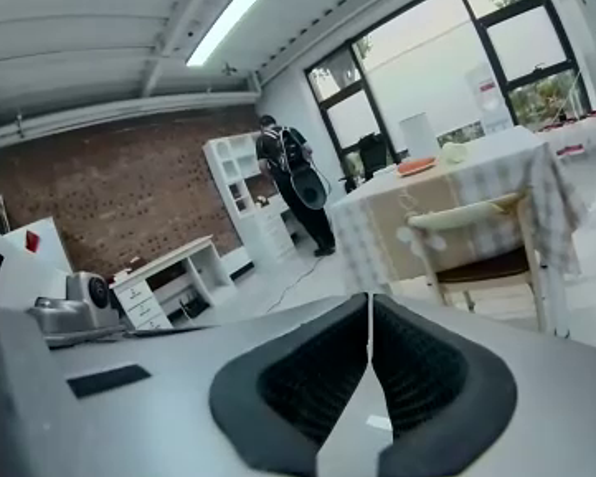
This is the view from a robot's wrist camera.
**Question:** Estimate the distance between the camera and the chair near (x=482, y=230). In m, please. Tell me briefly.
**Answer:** It's about 0.63 metres away.

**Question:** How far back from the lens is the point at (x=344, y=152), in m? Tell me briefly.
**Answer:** Its depth is about 3.76 metres.

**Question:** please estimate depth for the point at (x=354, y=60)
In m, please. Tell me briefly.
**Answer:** Looks like 2.89 metres.

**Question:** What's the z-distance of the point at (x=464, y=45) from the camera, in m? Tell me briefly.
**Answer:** Estimated at 1.86 metres.

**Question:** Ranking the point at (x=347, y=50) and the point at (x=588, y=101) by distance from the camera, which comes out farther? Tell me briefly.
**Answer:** Probably the point at (x=347, y=50).

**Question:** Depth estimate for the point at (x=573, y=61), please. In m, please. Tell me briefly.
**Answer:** That's 1.07 metres.

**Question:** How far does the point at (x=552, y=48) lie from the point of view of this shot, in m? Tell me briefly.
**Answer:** 1.18 metres.

